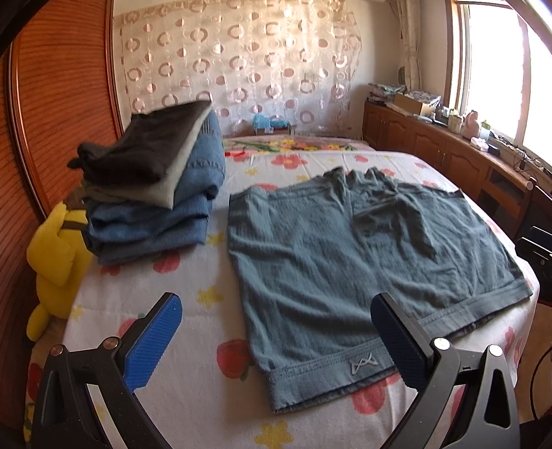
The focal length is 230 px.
d_depth(pixel <240, 62>, pixel <243, 342>)	135 cm.
depth of pixel <272, 254>	22 cm.
farther item, pixel <346, 237> vs pixel <251, 181>	Pixel <251, 181>.
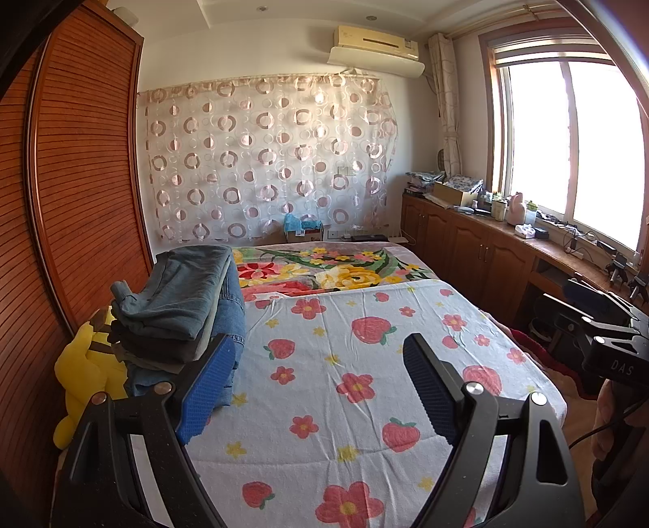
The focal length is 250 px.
d_depth(pixel <109, 225>, pixel <371, 336>)	32 cm.
depth of pixel <396, 123>	177 cm.
farther item, pixel <305, 144> vs pixel <494, 334>	Pixel <305, 144>.
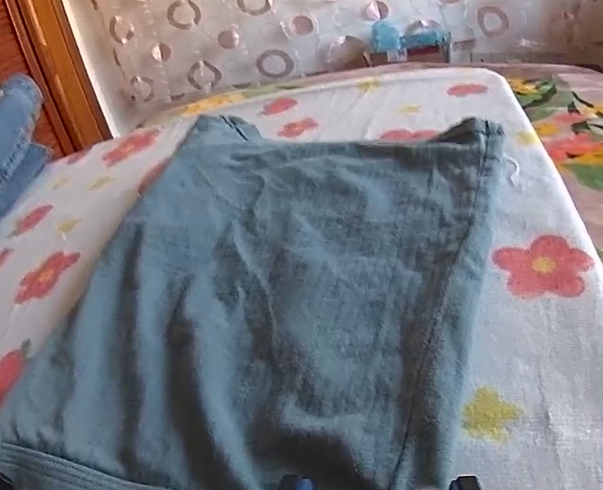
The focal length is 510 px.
d_depth(pixel <29, 91>, pixel <538, 270>)	29 cm.
depth of pixel <215, 39>	221 cm.
farther item, pixel <78, 436> vs pixel <96, 64>	Pixel <96, 64>.
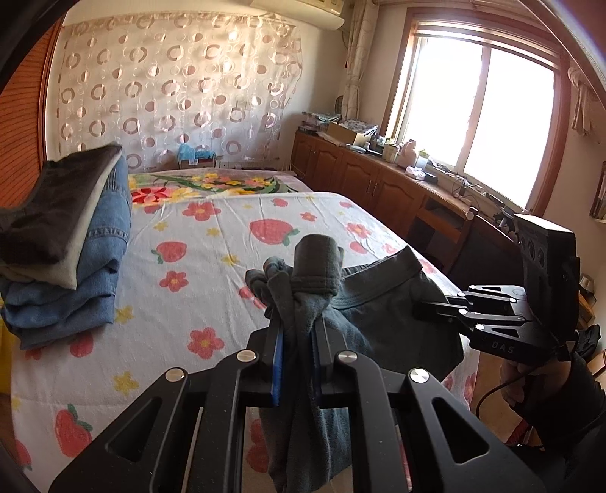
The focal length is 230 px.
d_depth(pixel <386, 198>, pixel <196, 349>)	122 cm.
depth of pixel <453, 217>	110 cm.
farther item, pixel <432, 112> vs pixel <306, 171>	Pixel <306, 171>.
